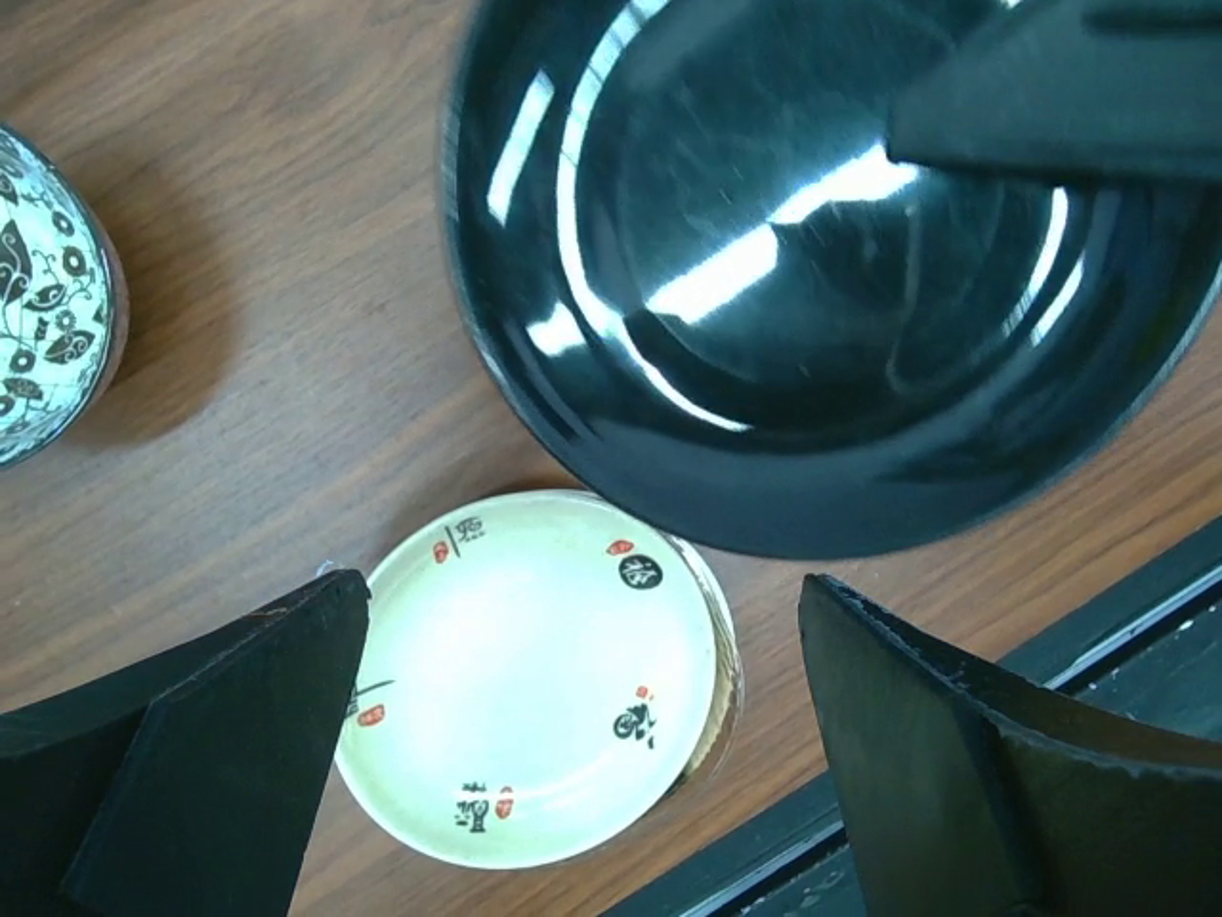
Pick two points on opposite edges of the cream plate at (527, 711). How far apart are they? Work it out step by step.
True size ≈ 15.2 cm
Edges: (496, 867), (570, 492)
Size in the image = √((570 - 496)² + (867 - 492)²) = 382 px
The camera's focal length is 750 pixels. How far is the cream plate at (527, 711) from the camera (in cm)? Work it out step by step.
Distance from the camera = focal length × true size / size in the image = 750 × 15.2 / 382 = 29.8 cm
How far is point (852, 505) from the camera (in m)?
0.168
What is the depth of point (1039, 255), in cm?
15.5
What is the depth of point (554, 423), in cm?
16.6
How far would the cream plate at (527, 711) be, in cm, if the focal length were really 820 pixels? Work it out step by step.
Distance from the camera = focal length × true size / size in the image = 820 × 15.2 / 382 = 32.6 cm
